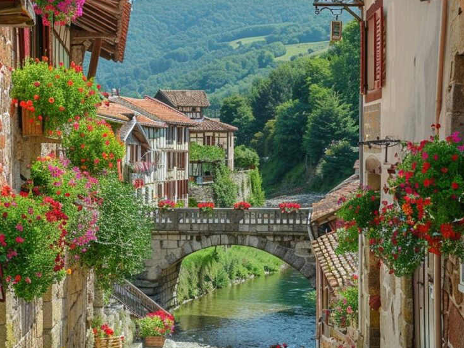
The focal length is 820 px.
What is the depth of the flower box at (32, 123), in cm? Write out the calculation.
Endpoints: (26, 109), (26, 136)
Physical size ≈ 27.0 cm
Size in pixels = 136 − 109 = 27 px
Distance = focal length × physical size ÷ size in pixels = 820 × 27.0 ÷ 27 = 820.0 cm
